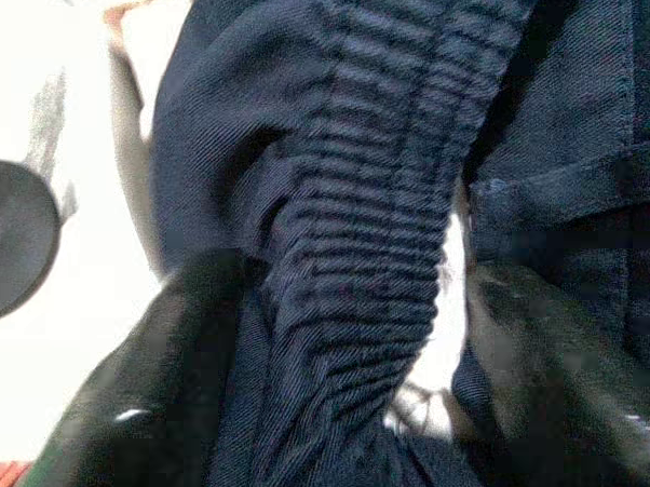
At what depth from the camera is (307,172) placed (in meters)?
0.086

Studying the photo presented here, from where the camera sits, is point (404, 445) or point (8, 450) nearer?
point (404, 445)

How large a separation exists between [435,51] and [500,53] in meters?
0.012

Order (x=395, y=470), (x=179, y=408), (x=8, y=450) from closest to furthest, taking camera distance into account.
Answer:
1. (x=179, y=408)
2. (x=395, y=470)
3. (x=8, y=450)

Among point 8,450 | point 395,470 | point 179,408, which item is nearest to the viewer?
point 179,408

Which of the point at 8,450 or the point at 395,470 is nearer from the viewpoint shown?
the point at 395,470

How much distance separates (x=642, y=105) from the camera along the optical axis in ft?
0.262

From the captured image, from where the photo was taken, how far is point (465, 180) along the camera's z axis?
0.105 m

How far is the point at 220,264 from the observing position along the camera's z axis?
0.283 ft

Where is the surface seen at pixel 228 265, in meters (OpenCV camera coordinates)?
(-0.019, 0.004, 0.087)

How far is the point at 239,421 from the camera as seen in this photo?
0.263 ft

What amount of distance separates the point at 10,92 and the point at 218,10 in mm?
906

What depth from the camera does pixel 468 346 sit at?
0.097 meters

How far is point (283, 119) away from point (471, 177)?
0.048m

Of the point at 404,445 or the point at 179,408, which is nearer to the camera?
the point at 179,408

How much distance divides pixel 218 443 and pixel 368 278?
41 millimetres

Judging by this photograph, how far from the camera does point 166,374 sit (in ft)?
0.197

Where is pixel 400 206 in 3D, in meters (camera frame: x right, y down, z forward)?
(0.015, -0.007, 0.088)

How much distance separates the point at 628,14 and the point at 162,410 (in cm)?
10.4

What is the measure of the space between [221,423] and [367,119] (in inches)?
2.46

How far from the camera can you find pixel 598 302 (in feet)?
0.280

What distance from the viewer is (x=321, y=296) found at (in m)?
0.085

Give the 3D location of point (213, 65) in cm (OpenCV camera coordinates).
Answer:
(-2.3, -3.7, 9.2)
